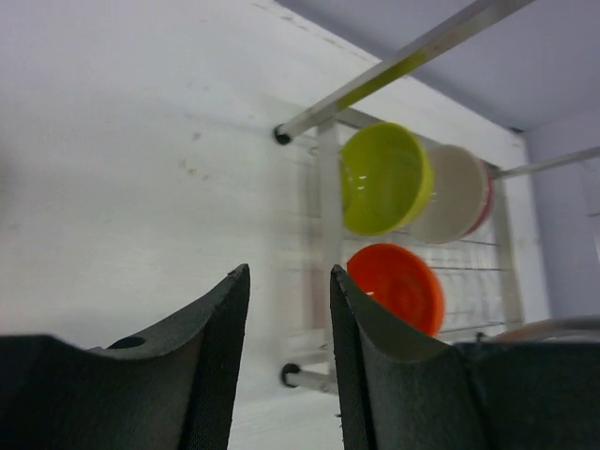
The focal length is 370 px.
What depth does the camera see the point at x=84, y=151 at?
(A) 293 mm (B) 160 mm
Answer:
(A)
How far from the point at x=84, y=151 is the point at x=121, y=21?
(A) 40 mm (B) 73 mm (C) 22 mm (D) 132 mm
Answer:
(D)
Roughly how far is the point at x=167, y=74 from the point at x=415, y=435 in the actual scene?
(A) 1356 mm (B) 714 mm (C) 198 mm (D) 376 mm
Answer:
(D)
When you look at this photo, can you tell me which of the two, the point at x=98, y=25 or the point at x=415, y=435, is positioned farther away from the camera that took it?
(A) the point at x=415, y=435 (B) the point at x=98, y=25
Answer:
(B)
